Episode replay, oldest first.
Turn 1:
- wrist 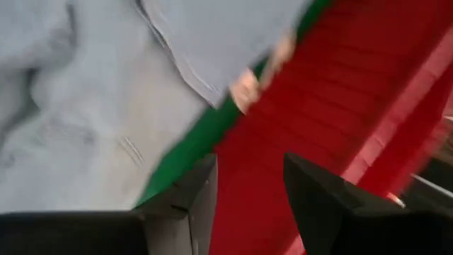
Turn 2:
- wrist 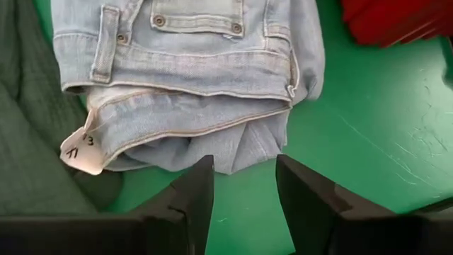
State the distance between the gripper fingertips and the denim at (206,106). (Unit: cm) 9 centimetres
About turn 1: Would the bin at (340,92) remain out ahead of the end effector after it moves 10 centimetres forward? yes
